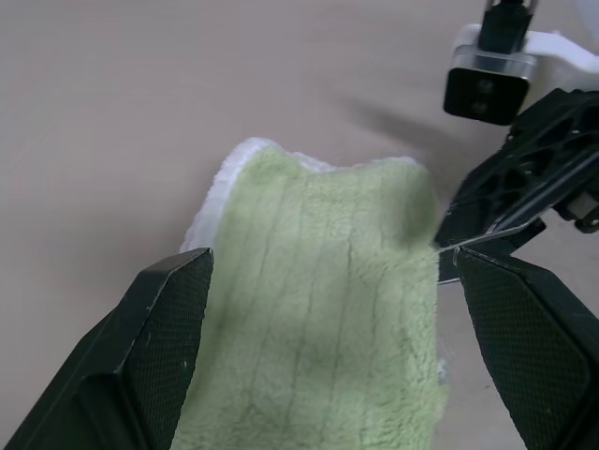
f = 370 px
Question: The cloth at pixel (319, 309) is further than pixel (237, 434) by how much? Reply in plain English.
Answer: Relative to pixel (237, 434), the cloth at pixel (319, 309) is further back by 2.4 cm.

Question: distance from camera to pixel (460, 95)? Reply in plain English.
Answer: From the viewpoint of this photo, pixel (460, 95) is 19.4 cm away.

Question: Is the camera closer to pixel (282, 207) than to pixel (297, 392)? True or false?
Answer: False.

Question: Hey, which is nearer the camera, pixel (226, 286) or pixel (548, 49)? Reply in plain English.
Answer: Between pixel (548, 49) and pixel (226, 286), the nearer to the camera turns out to be pixel (226, 286).

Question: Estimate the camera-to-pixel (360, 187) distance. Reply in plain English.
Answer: Looking through the camera, pixel (360, 187) is about 17.4 cm away.

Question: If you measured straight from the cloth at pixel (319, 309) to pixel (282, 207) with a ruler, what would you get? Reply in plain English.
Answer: The 3D distance between the cloth at pixel (319, 309) and pixel (282, 207) comes to 5.2 cm.

